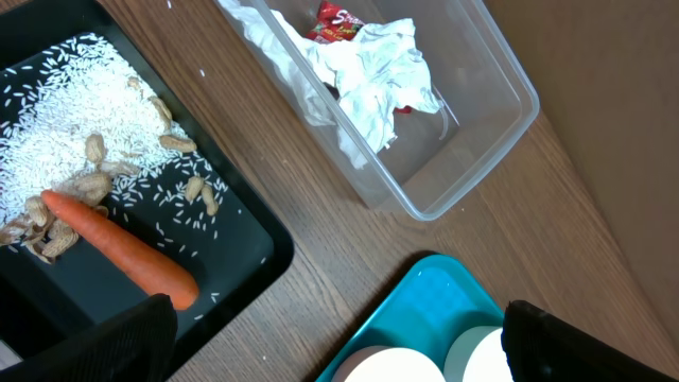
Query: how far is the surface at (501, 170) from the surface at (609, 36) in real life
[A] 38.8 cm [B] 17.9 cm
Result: [B] 17.9 cm
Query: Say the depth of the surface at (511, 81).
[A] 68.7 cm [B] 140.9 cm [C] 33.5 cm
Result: [C] 33.5 cm
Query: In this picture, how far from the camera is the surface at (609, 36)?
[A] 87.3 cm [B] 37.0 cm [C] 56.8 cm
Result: [B] 37.0 cm
